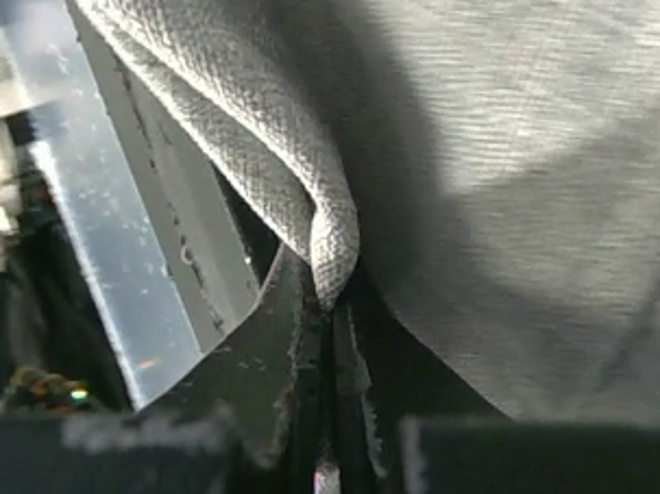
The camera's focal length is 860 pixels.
Query: Pixel (358, 390) or pixel (86, 118): which one is nearer the camera?
a) pixel (86, 118) b) pixel (358, 390)
Result: b)
Query: the depth at pixel (38, 57)?
a) 156 millimeters b) 289 millimeters c) 85 millimeters d) 533 millimeters
Result: d)
Query: which one closer to camera, pixel (306, 392) or pixel (25, 279)?
a) pixel (306, 392) b) pixel (25, 279)
Result: a)
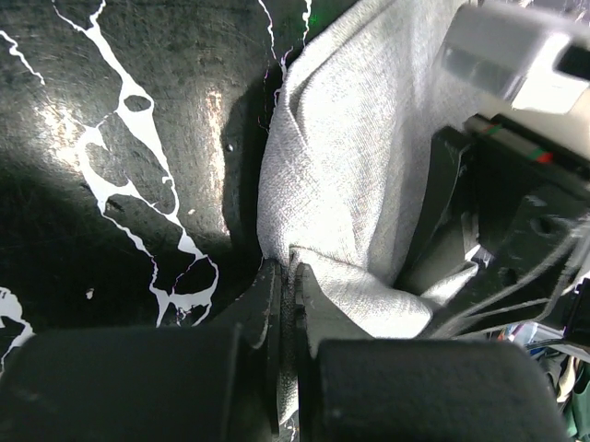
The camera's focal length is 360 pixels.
Query: Pixel (197, 33) or pixel (526, 181): which one is nearer the camera?
a) pixel (526, 181) b) pixel (197, 33)
Result: b)
Query: the depth at pixel (564, 257)?
a) 450 millimeters b) 145 millimeters c) 255 millimeters d) 82 millimeters
Result: b)
Query: which one closer to camera, pixel (525, 226) or pixel (144, 167)?
a) pixel (144, 167) b) pixel (525, 226)
Result: a)
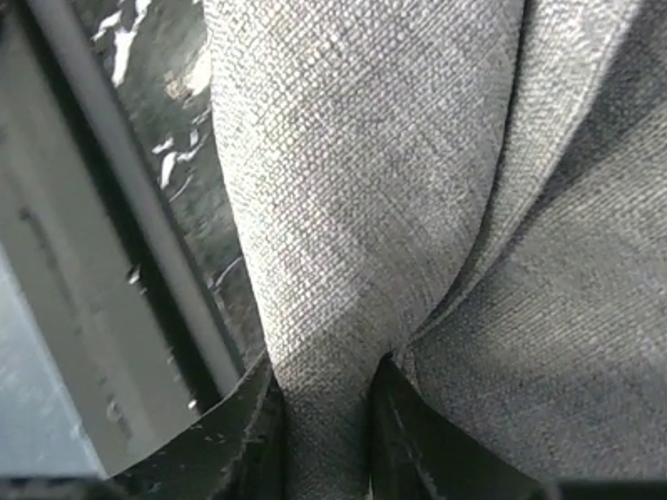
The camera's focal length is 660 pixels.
Query: Pixel (381, 154) or pixel (2, 397): which one is nearer the camera?
a) pixel (2, 397) b) pixel (381, 154)
Result: b)
Query: the depth at pixel (532, 34)?
a) 102 millimeters b) 156 millimeters c) 67 millimeters d) 238 millimeters
Result: a)
